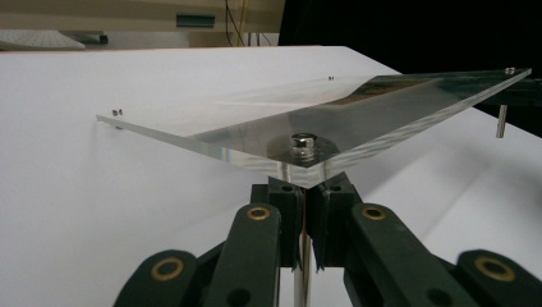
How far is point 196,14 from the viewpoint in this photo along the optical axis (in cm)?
138.3

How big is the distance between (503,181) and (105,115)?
0.417 m

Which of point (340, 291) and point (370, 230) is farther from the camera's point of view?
point (340, 291)

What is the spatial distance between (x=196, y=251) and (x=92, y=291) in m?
0.054

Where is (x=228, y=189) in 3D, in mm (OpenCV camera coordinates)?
(-33, 27, 211)

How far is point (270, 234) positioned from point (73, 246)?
0.479ft

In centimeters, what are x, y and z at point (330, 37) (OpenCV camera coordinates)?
(26.8, -52.4, 125.0)

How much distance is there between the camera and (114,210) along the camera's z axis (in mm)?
177

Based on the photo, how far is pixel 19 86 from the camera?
10.27 inches

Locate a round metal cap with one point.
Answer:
(304, 140)

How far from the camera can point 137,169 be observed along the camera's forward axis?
208 mm

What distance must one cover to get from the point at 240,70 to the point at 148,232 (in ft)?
0.938

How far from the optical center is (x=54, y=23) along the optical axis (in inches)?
42.81

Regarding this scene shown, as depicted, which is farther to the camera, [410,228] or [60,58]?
[60,58]

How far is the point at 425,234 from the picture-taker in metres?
0.217

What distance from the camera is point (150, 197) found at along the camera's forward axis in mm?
190

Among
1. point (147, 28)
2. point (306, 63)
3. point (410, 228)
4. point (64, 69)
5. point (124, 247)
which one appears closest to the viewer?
point (124, 247)

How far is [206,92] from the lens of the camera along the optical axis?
1.067 feet

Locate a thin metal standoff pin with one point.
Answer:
(303,255)
